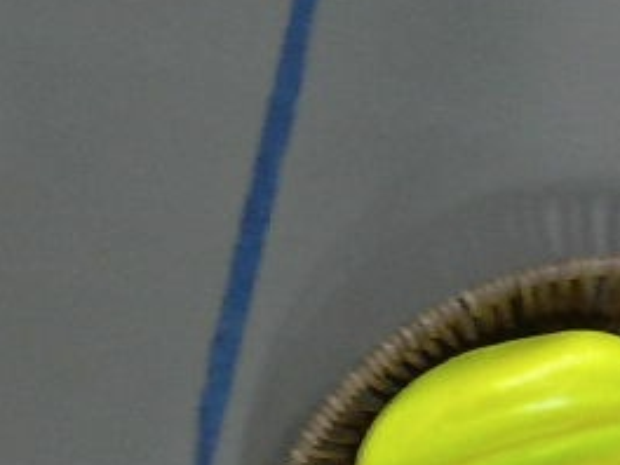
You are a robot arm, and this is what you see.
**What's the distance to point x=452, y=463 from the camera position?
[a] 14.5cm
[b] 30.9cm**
b

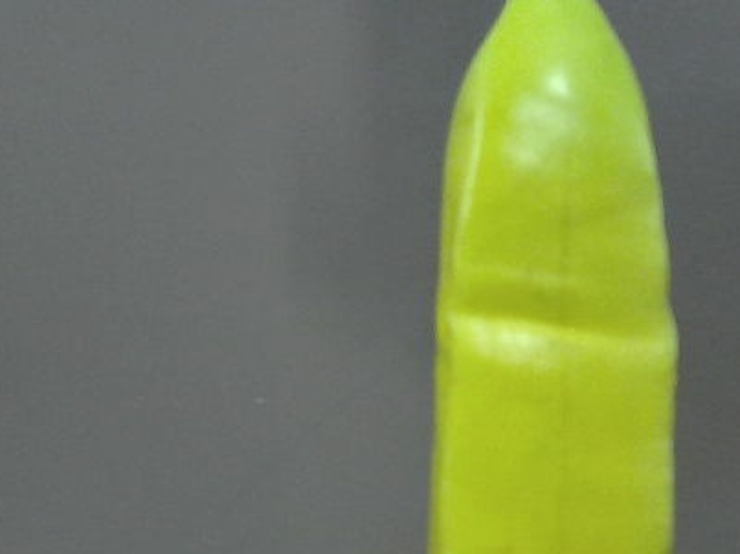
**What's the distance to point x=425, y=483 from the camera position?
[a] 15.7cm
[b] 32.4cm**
b

